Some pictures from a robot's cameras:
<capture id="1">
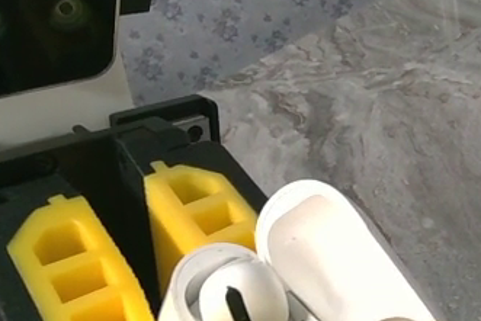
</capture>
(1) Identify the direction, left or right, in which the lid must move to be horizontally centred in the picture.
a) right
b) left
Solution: b)
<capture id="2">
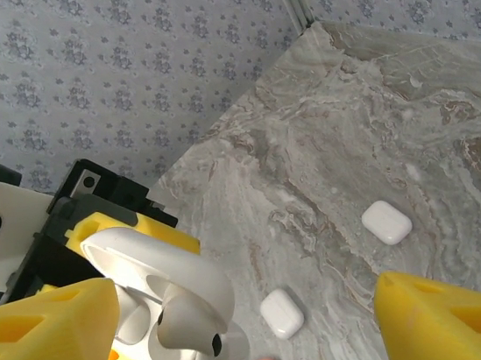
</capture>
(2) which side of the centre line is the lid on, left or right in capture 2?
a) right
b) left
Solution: b)
